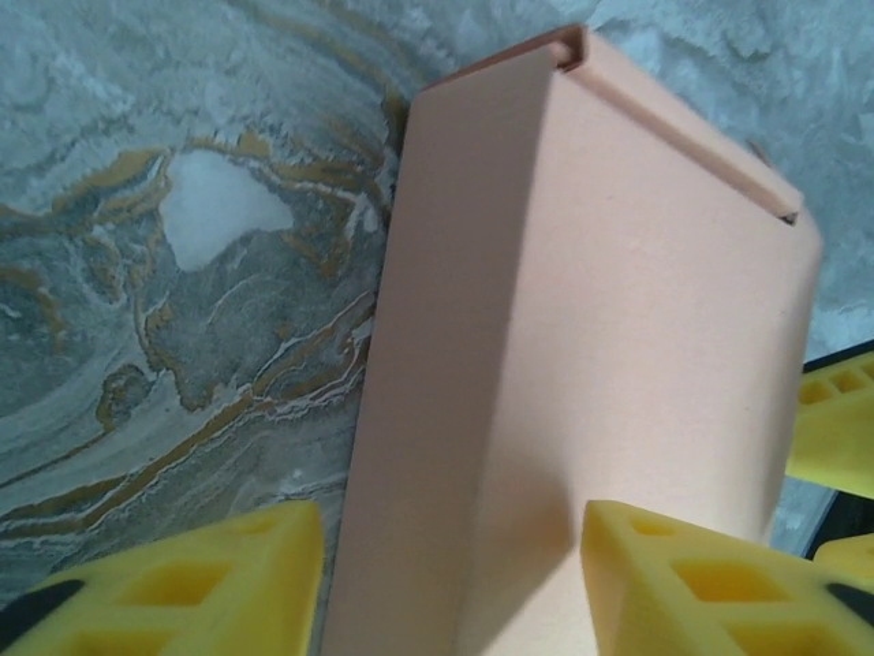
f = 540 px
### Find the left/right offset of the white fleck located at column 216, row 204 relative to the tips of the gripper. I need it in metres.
0.040 meters to the left

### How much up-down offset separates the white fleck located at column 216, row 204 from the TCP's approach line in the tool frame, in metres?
0.052 meters up

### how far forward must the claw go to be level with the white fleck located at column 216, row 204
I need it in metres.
0.021 meters

